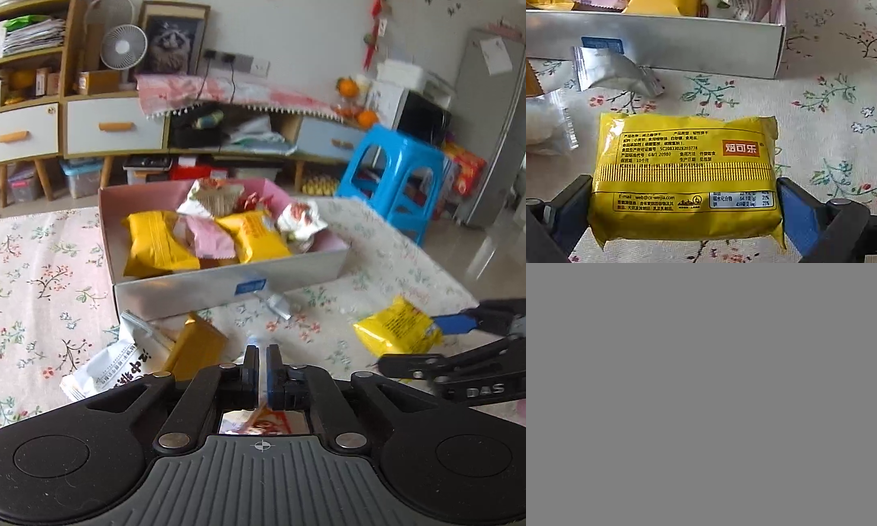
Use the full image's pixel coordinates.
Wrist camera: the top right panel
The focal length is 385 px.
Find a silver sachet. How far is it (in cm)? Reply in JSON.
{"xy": [613, 71], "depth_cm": 24.2}
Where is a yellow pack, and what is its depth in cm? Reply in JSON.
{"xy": [686, 176], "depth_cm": 13.1}
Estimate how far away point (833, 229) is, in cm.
7.8
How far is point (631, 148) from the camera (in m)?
0.14
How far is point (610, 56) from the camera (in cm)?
24.9
